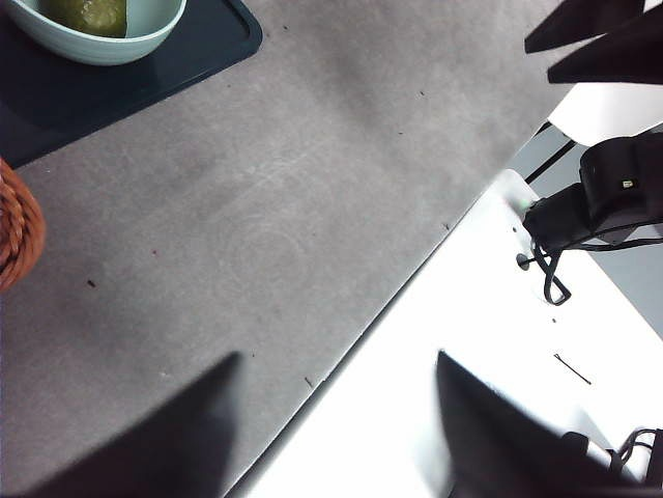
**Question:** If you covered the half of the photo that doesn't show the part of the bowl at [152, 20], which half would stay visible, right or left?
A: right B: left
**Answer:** B

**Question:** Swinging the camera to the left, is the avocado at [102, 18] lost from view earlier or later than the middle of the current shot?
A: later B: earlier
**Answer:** A

